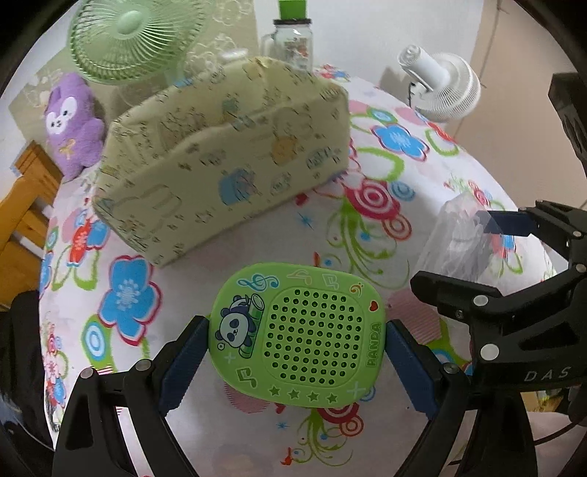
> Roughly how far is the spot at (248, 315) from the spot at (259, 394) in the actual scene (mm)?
41
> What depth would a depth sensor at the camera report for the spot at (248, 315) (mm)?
108
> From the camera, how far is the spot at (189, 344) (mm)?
86
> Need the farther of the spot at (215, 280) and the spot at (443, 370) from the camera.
spot at (215, 280)
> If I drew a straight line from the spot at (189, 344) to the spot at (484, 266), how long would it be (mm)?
189
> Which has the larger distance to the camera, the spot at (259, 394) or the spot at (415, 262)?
spot at (415, 262)
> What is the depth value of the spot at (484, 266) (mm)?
120
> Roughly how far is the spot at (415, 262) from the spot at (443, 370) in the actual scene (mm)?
131
